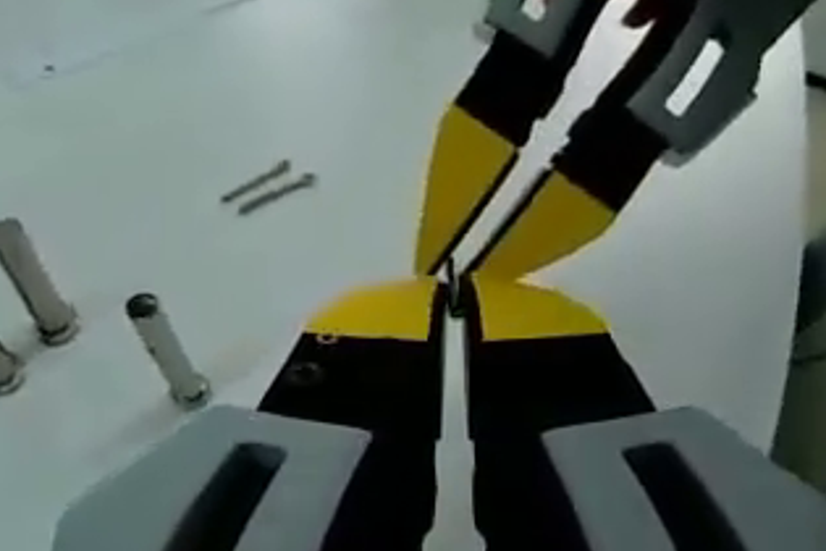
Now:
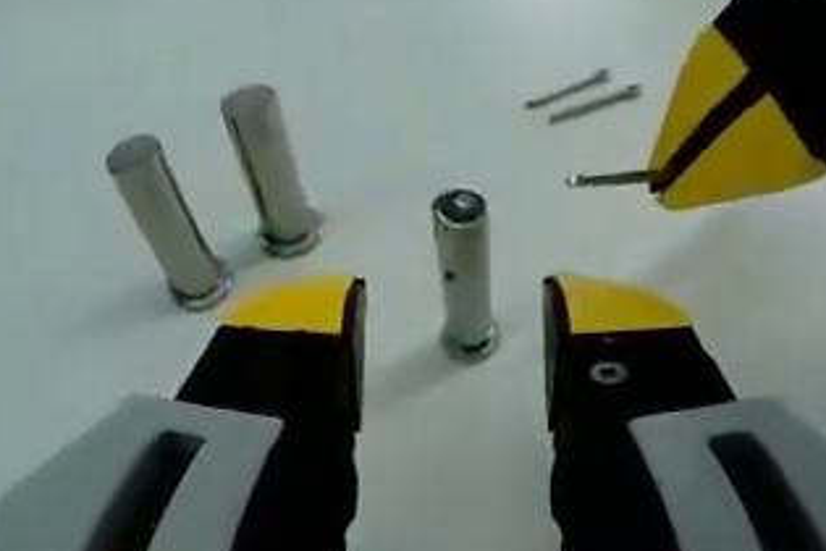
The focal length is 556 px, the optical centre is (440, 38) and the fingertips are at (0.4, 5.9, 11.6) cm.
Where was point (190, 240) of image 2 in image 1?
out of view
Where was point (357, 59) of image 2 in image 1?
[93, 166]
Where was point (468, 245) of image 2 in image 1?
[153, 332]
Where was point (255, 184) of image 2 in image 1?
[23, 294]
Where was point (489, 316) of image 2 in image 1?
[195, 375]
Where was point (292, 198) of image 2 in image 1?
[51, 300]
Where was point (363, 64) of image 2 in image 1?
[97, 171]
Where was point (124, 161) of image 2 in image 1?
out of view
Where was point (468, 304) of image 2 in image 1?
[173, 369]
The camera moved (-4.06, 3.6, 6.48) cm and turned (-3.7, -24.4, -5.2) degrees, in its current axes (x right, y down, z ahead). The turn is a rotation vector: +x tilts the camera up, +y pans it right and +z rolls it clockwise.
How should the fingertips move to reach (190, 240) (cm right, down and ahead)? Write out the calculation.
Same point in image 1: out of view, so can't triangulate
Depth ≈ 16.2 cm
Right of the camera ≈ -8.3 cm
Down from the camera ≈ 6.7 cm
Offset = (right, down, depth) - fingertips = (-8.3, 6.7, 16.2) - (0.4, 5.9, 11.6) = (-8.7, 0.8, 4.6) cm
If I closed now, would that point be between the fingertips? no
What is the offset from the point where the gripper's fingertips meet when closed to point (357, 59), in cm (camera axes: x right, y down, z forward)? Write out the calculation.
Same point in image 1: (93, 166)
Lens distortion: too large to triangulate
Depth ≈ 32.4 cm
Right of the camera = (x - centre x) · depth / focal length = (357 - 440) · 32.4 / 556 = -4.8 cm
Down from the camera = (y - centre y) · depth / focal length = (59 - 38) · 32.4 / 556 = 1.2 cm
Offset = (right, down, depth) - fingertips = (-4.8, 1.2, 32.4) - (0.4, 5.9, 11.6) = (-5.2, -4.7, 20.8) cm
If I closed now, would that point be between the fingertips? no
